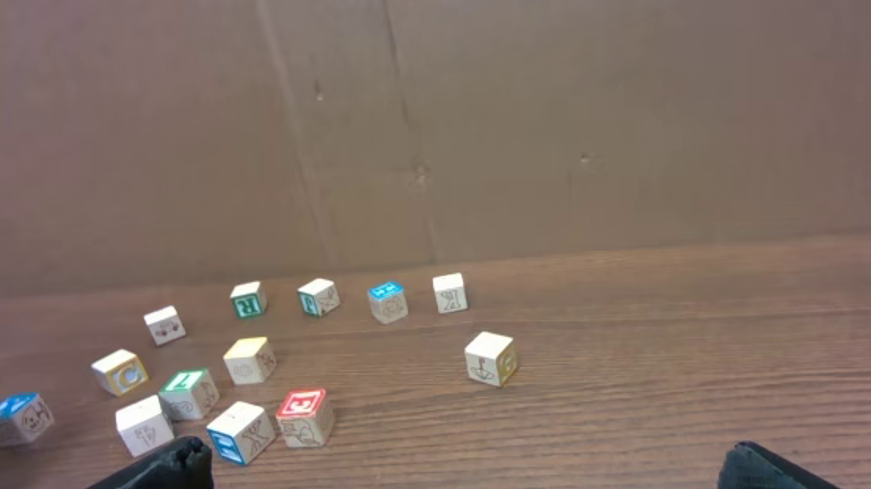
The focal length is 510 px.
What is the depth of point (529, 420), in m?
0.37
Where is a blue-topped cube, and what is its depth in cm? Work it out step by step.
Position in the image: (386, 300)
Opposite edges: (382, 283), (394, 321)
Span in the image = √((394 - 382)² + (321 - 283)²) = 40 px
Real span ≈ 4.1 cm
Depth = focal length × real span / span in the image = 510 × 4.1 / 40 = 52.3 cm
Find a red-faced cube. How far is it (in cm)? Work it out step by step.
Position in the image: (306, 412)
Opposite edges: (303, 389), (307, 445)
Span in the image = √((307 - 303)² + (445 - 389)²) = 56 px
Real span ≈ 4.1 cm
Depth = focal length × real span / span in the image = 510 × 4.1 / 56 = 37.3 cm
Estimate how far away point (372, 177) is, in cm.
62.3
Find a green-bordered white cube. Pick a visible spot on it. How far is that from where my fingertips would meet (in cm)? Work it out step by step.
Where the fingertips would meet: pixel (477, 466), depth ≈ 9.5 cm
Green-bordered white cube: pixel (189, 394), depth ≈ 41.7 cm
Ahead = object depth - fingertip depth = 41.7 - 9.5 = 32.2 cm
Right of the fingertips ≈ -23.9 cm
Down from the fingertips ≈ 6.0 cm
Straight-line distance = √(ahead² + right² + down²) = √(32.2² + (-23.9)² + 6.0²) = 40.5 cm
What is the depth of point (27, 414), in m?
0.43
